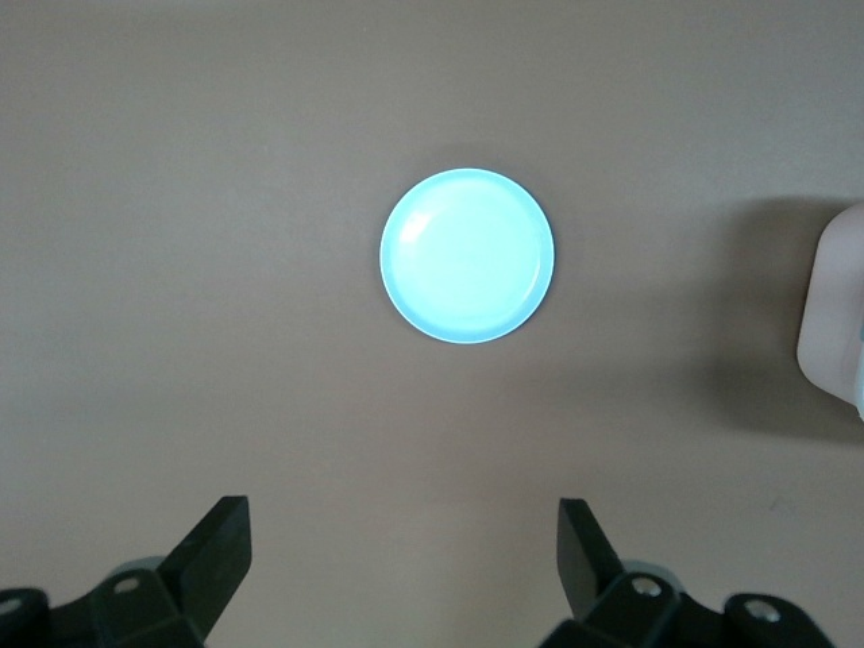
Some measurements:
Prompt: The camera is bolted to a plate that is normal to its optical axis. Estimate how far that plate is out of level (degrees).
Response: 9

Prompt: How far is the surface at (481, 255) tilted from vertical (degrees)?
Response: 89

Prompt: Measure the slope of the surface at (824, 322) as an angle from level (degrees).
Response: 82

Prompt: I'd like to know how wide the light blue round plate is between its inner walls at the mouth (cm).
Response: 16.9

